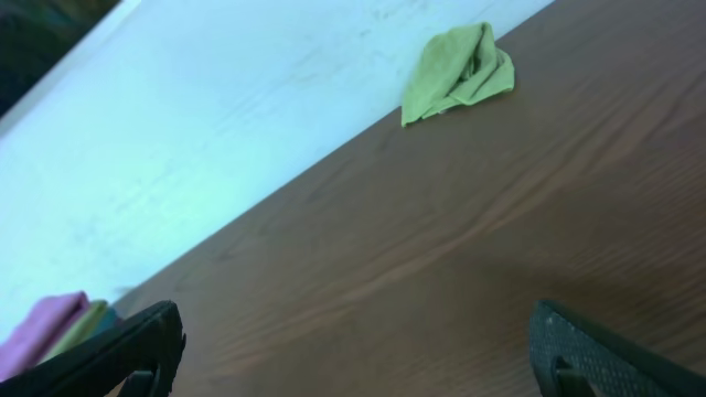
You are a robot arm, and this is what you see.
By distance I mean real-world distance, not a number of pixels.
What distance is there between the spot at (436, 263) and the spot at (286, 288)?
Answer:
7.8 in
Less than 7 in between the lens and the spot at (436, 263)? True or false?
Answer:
false
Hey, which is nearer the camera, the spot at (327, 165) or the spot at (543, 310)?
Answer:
the spot at (543, 310)
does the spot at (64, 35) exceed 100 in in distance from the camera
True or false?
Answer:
false
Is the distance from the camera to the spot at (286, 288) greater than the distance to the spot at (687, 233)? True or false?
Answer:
true
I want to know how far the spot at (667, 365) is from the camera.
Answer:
2.4 in
